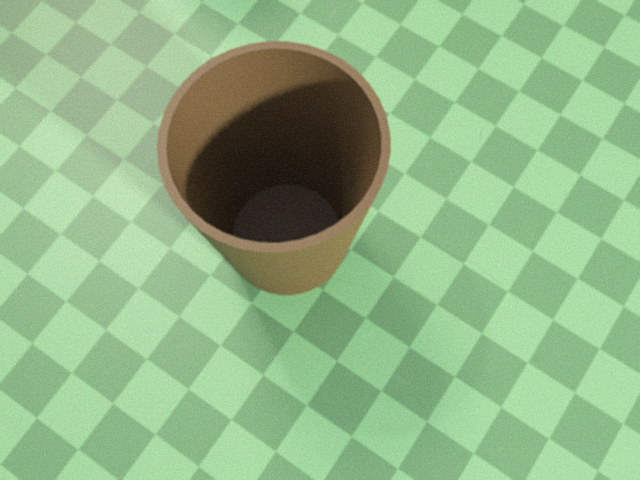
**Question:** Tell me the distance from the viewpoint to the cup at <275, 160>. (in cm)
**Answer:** about 31cm

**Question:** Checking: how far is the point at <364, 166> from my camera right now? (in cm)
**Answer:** about 27cm

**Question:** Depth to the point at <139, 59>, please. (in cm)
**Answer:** about 36cm

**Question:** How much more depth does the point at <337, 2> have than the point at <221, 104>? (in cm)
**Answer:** about 10cm

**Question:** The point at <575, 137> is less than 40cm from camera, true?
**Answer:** yes

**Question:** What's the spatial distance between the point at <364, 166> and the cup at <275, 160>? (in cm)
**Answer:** about 6cm

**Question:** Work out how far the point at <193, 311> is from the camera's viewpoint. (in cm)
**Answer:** about 32cm

